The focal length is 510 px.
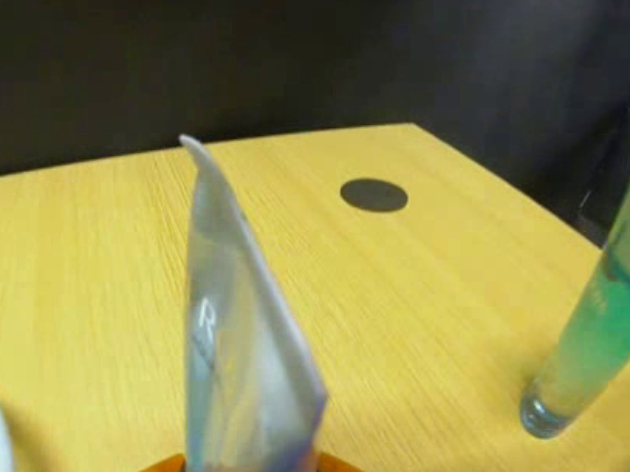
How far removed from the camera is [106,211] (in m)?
0.346

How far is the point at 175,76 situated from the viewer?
0.399 meters

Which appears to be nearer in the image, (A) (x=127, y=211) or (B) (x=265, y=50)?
(A) (x=127, y=211)

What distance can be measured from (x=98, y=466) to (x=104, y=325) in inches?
3.76

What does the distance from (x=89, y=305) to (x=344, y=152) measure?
287 mm

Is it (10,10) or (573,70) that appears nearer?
(10,10)

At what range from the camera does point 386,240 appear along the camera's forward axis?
0.337 meters

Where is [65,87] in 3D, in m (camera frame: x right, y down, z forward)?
(-0.205, -0.145, 0.361)

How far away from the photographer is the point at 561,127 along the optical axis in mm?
623

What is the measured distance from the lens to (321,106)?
48.0cm

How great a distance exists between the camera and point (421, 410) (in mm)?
216

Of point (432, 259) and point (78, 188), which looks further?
point (78, 188)

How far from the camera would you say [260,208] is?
0.360m

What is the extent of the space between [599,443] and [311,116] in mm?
406

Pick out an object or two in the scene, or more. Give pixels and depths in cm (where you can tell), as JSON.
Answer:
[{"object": "wooden table", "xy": [76, 276], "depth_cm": 28.0}, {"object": "pale upright skin care tube", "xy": [239, 361]}]

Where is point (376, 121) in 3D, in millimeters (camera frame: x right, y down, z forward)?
(68, -138, 512)

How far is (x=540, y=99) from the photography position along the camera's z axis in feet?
1.899

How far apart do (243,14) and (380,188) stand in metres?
0.207
